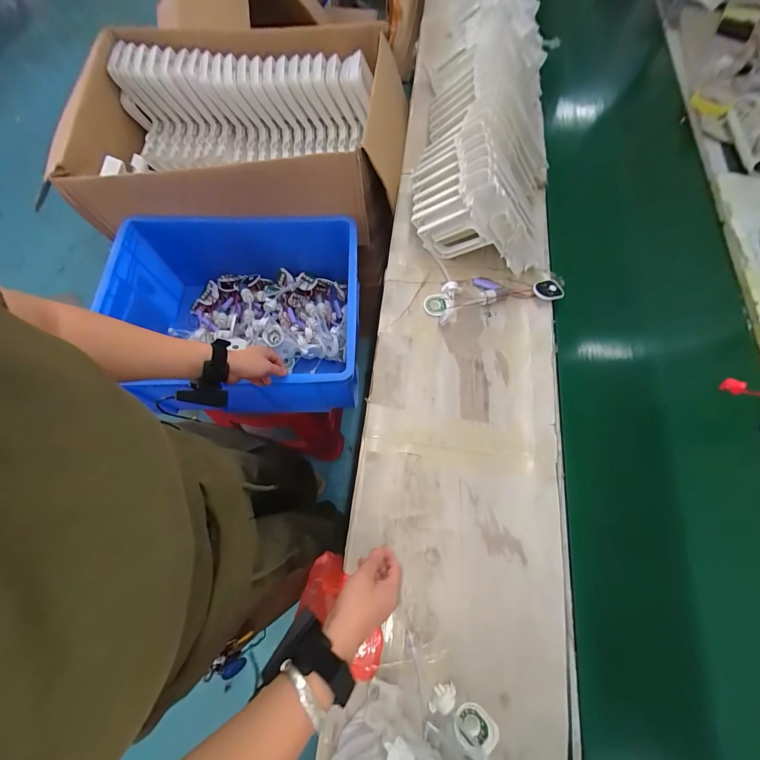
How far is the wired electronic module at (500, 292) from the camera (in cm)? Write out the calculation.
Edges: (422, 308), (560, 281)
Physical size ~ 28.9 cm
Apparent size = sqrt((560 - 422)**2 + (308 - 281)**2) = 141 px
Focal length ~ 320 px
Depth = focal length * physical size / apparent size = 320 * 28.9 / 141 = 65.6 cm
